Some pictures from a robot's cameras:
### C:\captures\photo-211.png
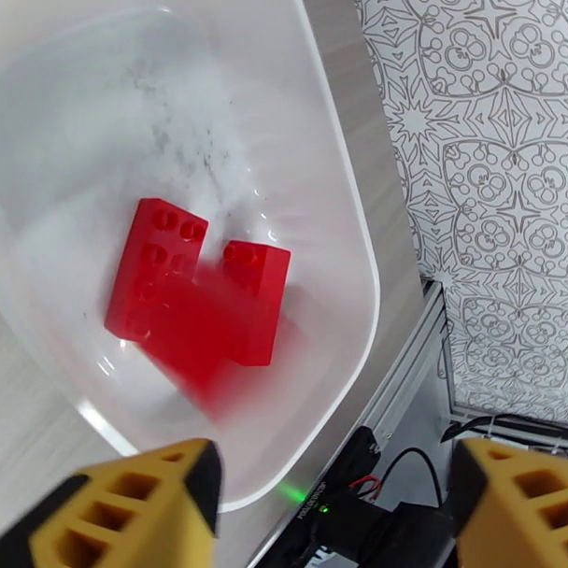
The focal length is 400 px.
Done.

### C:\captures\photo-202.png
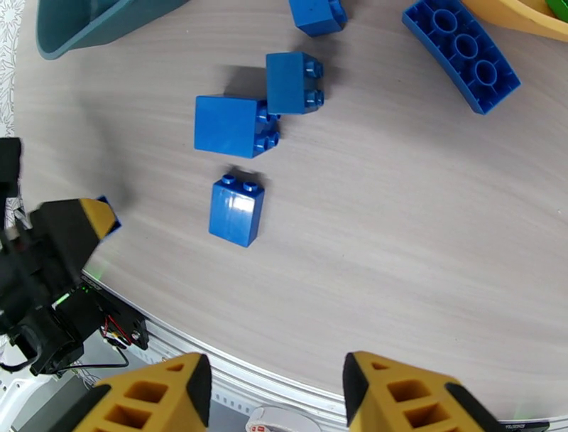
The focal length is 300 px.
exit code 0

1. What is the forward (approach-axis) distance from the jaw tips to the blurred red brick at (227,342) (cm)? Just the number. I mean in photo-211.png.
10.4
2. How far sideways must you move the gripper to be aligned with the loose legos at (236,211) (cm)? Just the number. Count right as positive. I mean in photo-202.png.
-3.1
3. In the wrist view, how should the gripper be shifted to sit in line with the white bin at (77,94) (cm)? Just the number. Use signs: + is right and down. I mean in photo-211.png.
-10.9, -9.6
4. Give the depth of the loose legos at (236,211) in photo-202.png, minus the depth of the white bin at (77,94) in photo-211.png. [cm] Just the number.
6.1
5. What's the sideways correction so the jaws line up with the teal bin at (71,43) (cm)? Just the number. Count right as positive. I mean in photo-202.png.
-13.7
